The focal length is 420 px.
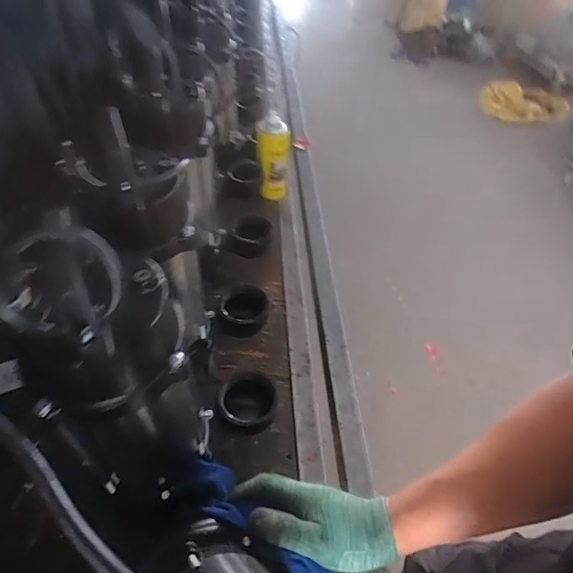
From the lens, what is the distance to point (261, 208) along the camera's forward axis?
935 millimetres

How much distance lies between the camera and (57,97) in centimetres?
47.9

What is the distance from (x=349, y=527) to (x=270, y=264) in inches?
19.30

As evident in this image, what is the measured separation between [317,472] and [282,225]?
1.675ft

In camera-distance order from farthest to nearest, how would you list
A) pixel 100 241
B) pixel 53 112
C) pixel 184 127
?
1. pixel 184 127
2. pixel 53 112
3. pixel 100 241

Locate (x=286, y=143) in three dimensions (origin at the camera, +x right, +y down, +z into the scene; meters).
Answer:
(-0.001, -0.298, 0.879)

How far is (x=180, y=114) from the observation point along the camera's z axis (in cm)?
52.2

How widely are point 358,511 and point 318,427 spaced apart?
0.684ft

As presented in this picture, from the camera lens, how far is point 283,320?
28.87 inches

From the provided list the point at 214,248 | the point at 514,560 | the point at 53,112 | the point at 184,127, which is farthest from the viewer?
the point at 214,248

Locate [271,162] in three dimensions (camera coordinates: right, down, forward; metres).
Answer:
(-0.032, -0.266, 0.906)

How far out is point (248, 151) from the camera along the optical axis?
0.915 meters

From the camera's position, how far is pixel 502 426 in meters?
0.388

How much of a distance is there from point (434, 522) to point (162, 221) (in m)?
0.371

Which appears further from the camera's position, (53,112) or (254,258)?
(254,258)

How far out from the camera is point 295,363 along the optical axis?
67.4 cm

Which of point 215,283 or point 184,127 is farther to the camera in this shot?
point 215,283

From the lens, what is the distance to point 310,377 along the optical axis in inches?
25.85

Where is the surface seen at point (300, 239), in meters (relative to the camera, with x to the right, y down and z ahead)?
(0.028, -0.098, 0.870)

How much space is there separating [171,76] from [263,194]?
43.6 cm

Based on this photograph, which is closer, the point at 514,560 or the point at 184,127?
the point at 514,560

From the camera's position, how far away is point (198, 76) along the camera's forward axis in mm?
692

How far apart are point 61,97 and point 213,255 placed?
0.306 metres
